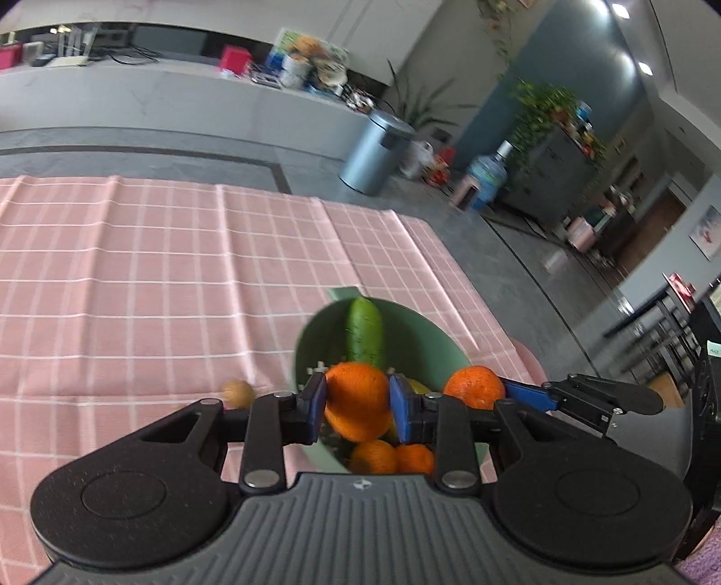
Okay, the orange located at x=358, y=398 versus the cloth located at x=158, y=270: which one's closer to the camera?
orange

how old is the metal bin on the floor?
can't tell from a photo

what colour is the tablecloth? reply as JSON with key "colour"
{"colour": "pink"}

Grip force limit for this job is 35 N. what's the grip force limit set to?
The grip force limit is 35 N.

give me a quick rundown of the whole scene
A black gripper is over a table with a checked cloth, holding a round orange fruit above a bowl with more fruit and a long green vegetable in it. A small brownish round item sits on the cloth beside the bowl. Behind the table there's a tiled floor with a bin and a large blue water bottle, plus a cluttered counter and some plants.

